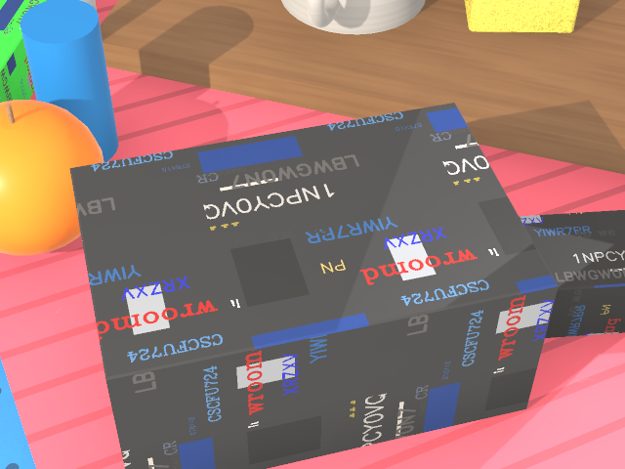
| camera-to-box at <309, 291> distance | 16.6 in |
| the cylinder at <71, 64> observed depth | 21.3 in |
| Euclidean the cylinder at <71, 64>–the point at <45, 274> | 4.1 in |
| range the point at <174, 358> to the box at <309, 291> | 2.3 in |
| camera range gap the point at <66, 96> over the point at <174, 358> | 6.2 in |
